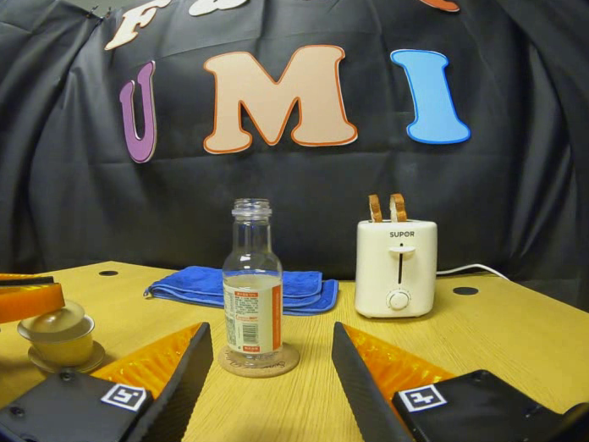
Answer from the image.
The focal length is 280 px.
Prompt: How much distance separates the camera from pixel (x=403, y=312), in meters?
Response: About 0.352 meters.

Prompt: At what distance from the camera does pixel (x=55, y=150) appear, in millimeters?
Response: About 720 millimeters.

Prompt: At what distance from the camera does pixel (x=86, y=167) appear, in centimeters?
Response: About 73.6 centimeters.

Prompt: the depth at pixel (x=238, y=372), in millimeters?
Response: About 240 millimeters.

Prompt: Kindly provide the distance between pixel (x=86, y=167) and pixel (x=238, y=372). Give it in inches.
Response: About 36.7 inches.

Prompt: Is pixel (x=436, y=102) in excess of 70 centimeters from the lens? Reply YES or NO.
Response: NO.

